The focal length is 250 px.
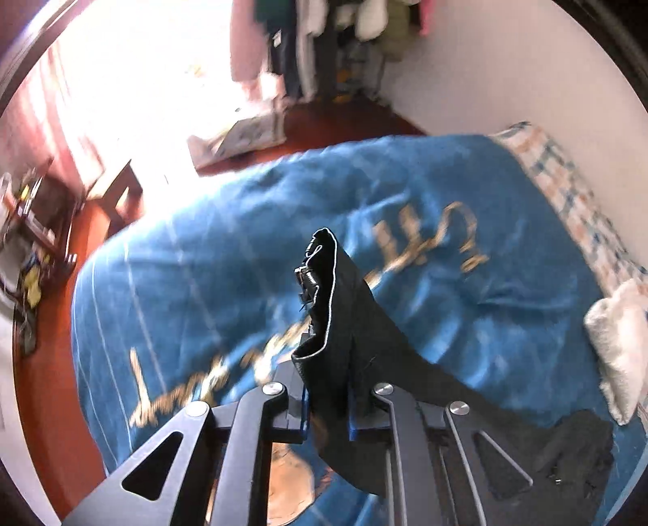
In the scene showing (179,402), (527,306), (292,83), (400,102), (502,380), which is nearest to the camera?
(179,402)

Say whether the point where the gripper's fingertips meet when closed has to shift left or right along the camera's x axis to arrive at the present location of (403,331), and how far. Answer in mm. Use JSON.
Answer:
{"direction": "right", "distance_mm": 79}

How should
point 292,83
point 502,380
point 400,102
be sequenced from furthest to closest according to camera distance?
point 400,102, point 292,83, point 502,380

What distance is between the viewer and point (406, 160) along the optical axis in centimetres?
36.6

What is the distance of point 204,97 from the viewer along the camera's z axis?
1.051m

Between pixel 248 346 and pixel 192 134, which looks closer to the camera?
pixel 248 346

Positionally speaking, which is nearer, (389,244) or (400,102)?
(389,244)

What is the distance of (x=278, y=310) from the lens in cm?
23.5

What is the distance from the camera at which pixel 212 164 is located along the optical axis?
40.14 inches

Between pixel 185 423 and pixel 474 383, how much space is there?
0.278 metres

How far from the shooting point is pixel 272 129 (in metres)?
1.068

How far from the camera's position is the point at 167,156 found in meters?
1.029

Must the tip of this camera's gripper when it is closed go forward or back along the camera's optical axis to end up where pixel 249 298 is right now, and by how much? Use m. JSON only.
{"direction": "forward", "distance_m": 0.105}

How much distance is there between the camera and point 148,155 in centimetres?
102.0

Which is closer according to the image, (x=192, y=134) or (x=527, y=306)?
(x=527, y=306)

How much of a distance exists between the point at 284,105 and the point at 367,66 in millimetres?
680

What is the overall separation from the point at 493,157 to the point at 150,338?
2.330 ft

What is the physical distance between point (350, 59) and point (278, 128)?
0.721 m

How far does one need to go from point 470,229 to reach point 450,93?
106.9 centimetres

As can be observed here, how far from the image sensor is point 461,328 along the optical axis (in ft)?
0.825

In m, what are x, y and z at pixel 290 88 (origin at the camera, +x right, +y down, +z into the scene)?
(-0.158, -0.789, 0.854)

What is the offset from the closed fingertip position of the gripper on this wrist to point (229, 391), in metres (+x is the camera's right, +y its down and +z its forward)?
(-0.087, 0.072, 0.057)

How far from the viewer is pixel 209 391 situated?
0.602 ft

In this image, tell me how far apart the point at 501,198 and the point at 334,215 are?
34.5 cm

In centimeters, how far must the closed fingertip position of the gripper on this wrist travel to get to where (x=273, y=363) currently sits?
10.2

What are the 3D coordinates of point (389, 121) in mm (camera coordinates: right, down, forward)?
(375, -903, 1276)

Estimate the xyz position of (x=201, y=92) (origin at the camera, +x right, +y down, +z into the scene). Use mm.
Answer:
(-731, -1033, 1012)
